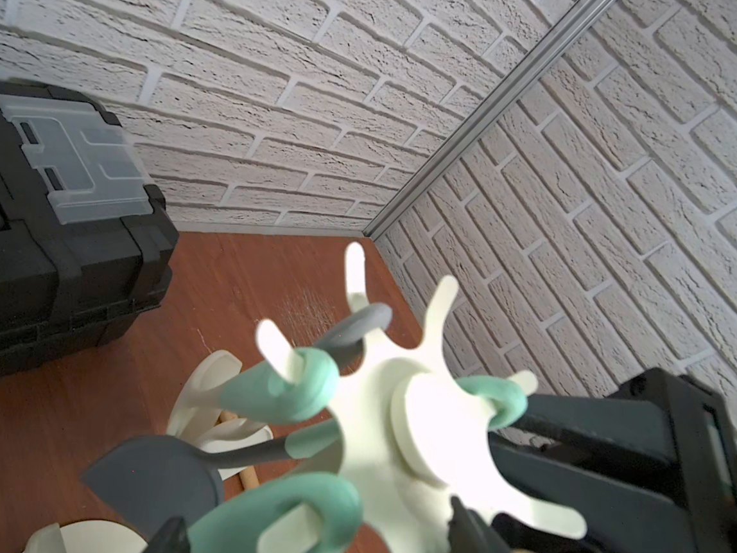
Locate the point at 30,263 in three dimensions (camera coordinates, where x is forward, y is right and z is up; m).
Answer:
(0.286, -0.243, 0.009)

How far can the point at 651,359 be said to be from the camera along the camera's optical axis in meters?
0.707

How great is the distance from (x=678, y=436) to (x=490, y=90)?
0.744m

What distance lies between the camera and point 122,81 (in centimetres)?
44.2

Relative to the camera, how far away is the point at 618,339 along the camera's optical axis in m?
0.734

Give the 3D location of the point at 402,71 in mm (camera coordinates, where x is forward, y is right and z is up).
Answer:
(652, 46, 283)

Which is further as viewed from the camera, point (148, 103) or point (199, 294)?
point (199, 294)

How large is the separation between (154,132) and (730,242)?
0.778 m

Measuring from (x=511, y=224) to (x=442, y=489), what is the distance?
0.774 m

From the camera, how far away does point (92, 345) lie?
42.8 centimetres

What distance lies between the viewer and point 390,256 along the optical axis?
99.9 centimetres

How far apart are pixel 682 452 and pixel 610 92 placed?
704 mm

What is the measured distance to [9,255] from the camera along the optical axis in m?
0.278

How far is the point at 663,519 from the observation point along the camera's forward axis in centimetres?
14.8

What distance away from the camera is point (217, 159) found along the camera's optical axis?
60.2 centimetres

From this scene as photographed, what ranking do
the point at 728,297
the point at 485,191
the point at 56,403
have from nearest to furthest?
the point at 56,403
the point at 728,297
the point at 485,191

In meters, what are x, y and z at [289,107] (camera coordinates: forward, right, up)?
(0.596, -0.113, 0.220)

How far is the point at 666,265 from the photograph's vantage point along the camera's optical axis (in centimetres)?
69.2

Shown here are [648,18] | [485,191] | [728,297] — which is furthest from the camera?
[485,191]

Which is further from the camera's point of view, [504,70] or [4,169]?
[504,70]

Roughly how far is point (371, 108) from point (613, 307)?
1.600ft

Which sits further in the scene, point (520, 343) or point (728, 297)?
point (520, 343)

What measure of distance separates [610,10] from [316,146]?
1.642ft
